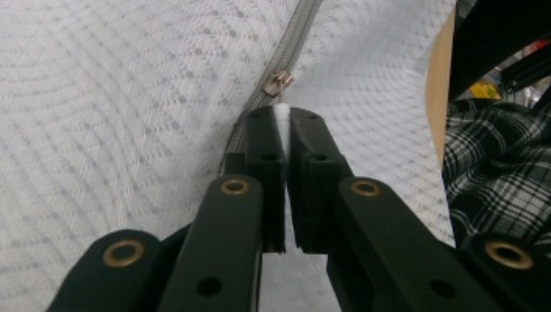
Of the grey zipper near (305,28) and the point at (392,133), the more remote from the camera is the point at (392,133).
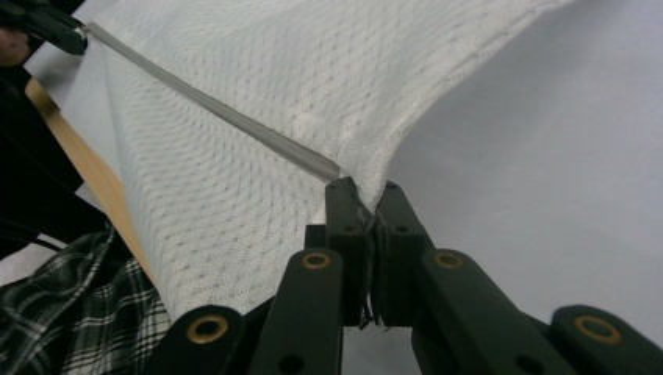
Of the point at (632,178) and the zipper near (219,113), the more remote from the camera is the zipper near (219,113).
